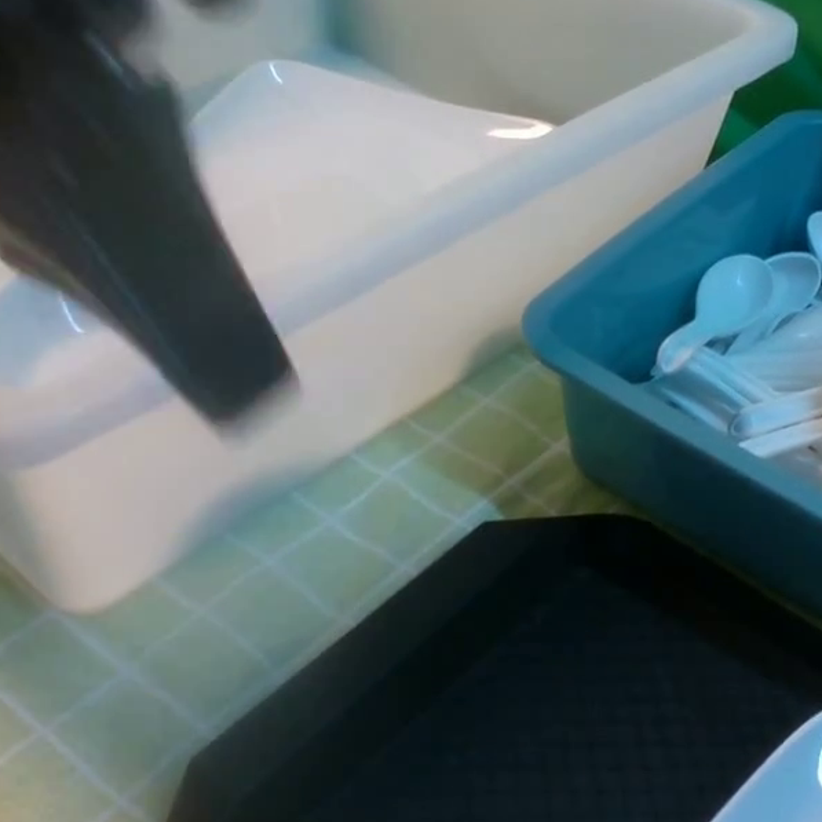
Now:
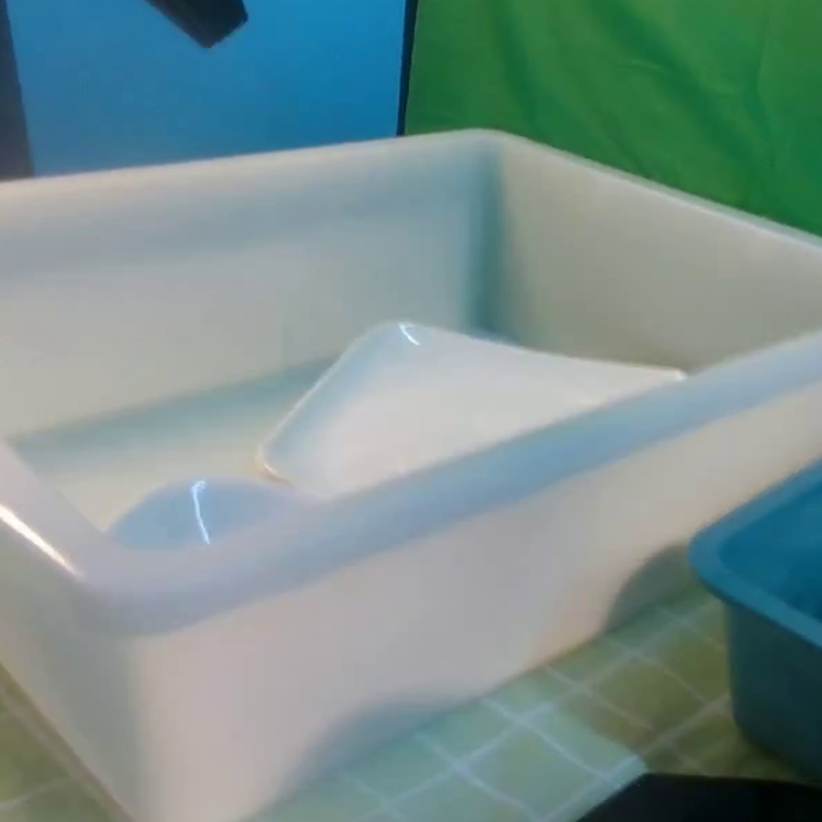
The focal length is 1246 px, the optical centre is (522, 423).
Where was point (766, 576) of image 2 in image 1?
[600, 328]
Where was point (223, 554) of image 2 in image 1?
[83, 389]
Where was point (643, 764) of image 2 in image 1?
[493, 507]
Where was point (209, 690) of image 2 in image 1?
[91, 495]
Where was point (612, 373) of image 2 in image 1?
[465, 105]
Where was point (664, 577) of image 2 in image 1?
[512, 332]
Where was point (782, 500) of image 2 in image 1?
[613, 259]
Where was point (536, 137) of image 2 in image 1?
out of view
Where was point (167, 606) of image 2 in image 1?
[37, 445]
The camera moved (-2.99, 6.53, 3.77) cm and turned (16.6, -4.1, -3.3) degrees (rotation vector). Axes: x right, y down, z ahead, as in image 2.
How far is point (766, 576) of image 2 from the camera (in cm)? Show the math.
Same point in image 1: (600, 328)
Lens distortion: small
Corrected for the turn = (600, 328) rotated by (-16.6, 4.1, 3.3) degrees = (688, 701)
Shift in y = 701 − 576 = 125 px
Pixels from centre = 701 − 423 = 278 px
Depth = (focal length × move down − pixels from centre × move ahead) ÷ shift = (1246 × 6.53 − 278 × 3.77) ÷ 125 = (8136.38 − 1048.06) ÷ 125 = 7088.32 ÷ 125 = 56.7 cm
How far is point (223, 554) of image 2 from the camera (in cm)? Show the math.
Same point in image 1: (83, 389)
Lens distortion: small
Corrected for the turn = (83, 389) rotated by (-16.6, 4.1, 3.3) degrees = (161, 731)
Shift in y = 731 − 554 = 177 px
Pixels from centre = 731 − 423 = 308 px
Depth = (focal length × move down − pixels from centre × move ahead) ÷ shift = (1246 × 6.53 − 308 × 3.77) ÷ 177 = (8136.38 − 1161.16) ÷ 177 = 6975.22 ÷ 177 = 39.4 cm
